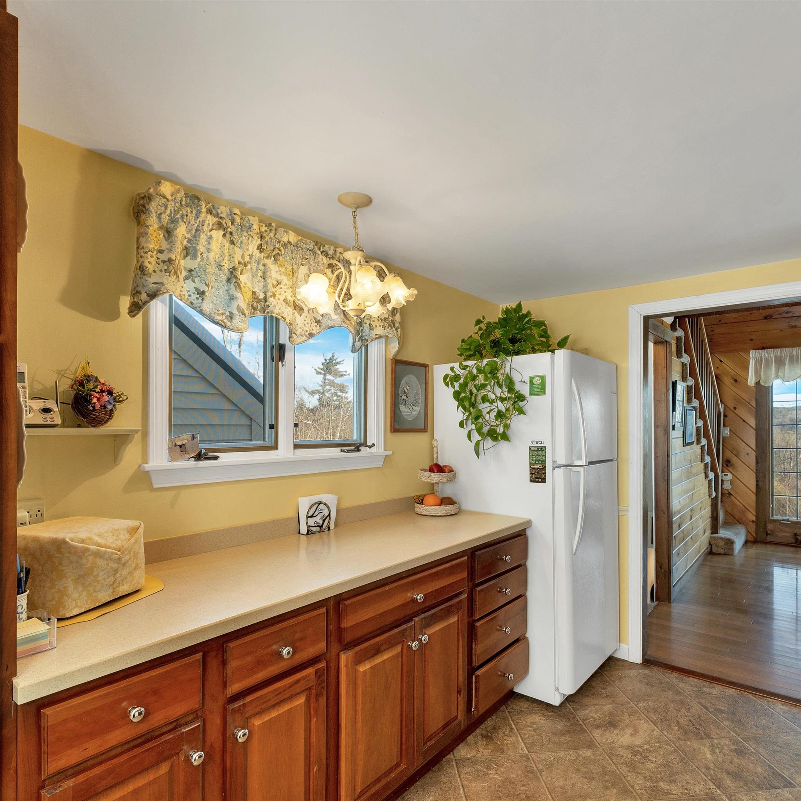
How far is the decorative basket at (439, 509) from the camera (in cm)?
256.0
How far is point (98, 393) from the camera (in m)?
1.37
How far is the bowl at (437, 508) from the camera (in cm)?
256.0
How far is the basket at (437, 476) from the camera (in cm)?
263.1
